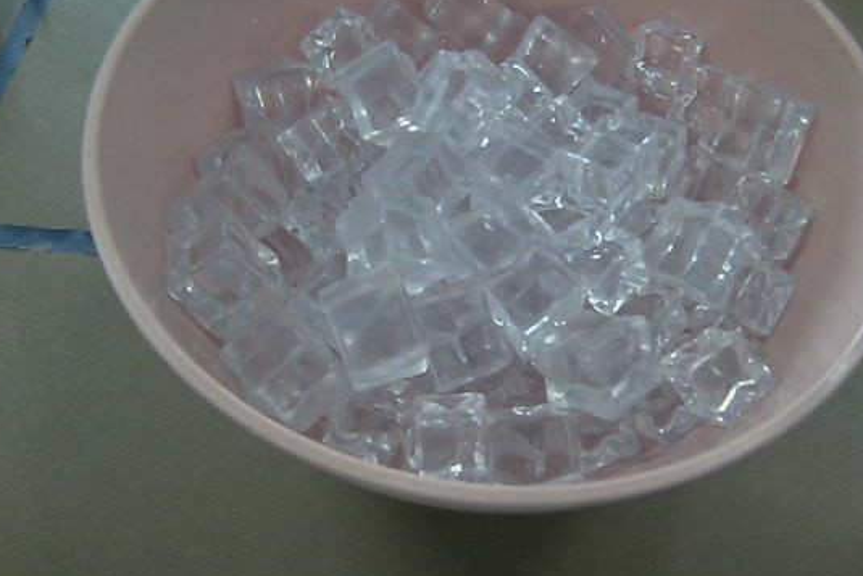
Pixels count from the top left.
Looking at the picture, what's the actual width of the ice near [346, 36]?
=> 2.3 centimetres.
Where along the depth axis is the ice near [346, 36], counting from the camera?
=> 24.1 centimetres.
